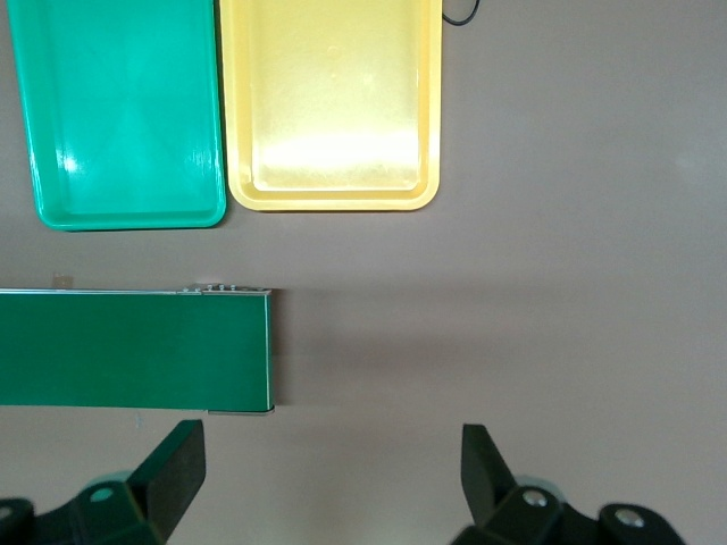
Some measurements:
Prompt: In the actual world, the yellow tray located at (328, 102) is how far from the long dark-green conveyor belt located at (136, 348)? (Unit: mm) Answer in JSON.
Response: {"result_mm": 392}

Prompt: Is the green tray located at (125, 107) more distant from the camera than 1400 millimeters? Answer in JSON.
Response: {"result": false}

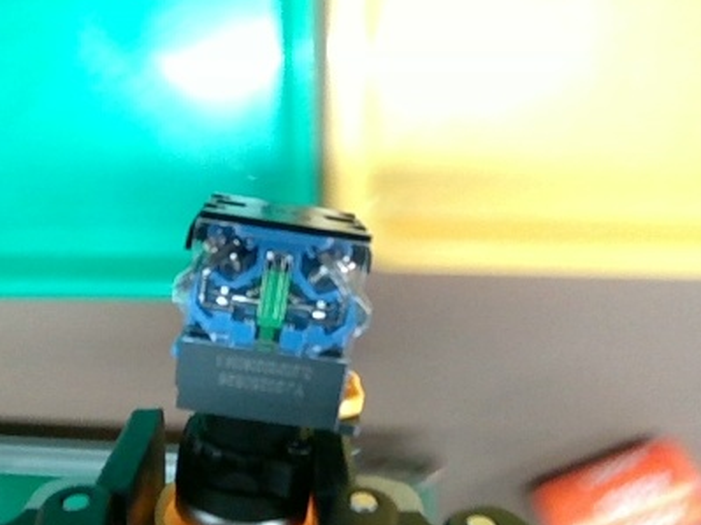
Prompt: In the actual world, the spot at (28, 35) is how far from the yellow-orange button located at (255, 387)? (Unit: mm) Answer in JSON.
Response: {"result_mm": 316}

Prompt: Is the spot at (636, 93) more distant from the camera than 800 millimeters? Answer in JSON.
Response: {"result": false}

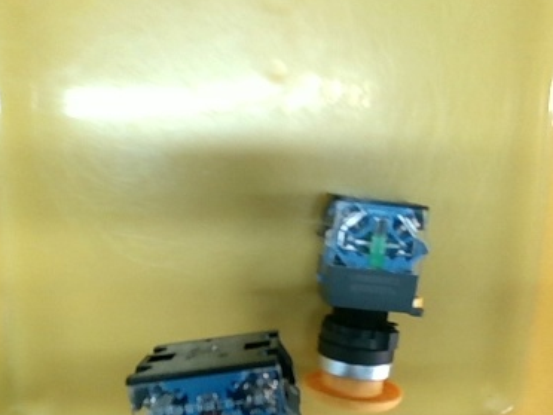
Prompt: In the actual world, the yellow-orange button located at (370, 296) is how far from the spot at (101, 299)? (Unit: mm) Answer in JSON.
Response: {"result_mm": 107}

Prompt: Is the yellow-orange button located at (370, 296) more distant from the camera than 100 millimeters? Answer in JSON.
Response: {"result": true}

